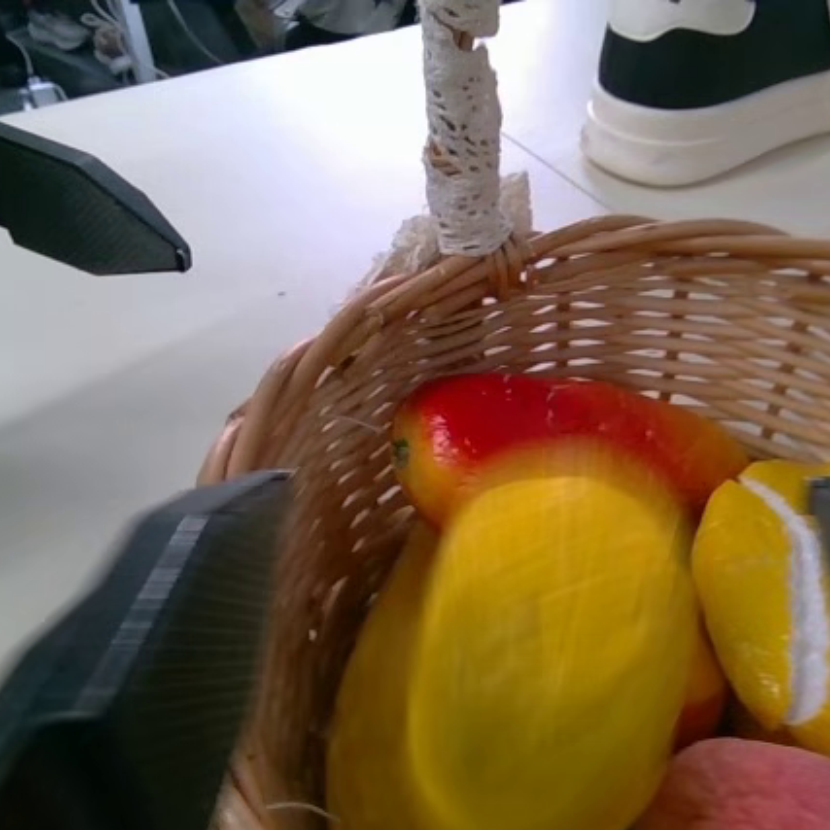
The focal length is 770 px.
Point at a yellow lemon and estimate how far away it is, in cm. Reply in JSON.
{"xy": [560, 642], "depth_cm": 13.0}
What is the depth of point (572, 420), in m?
0.202
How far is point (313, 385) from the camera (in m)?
0.176
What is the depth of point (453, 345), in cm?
20.5
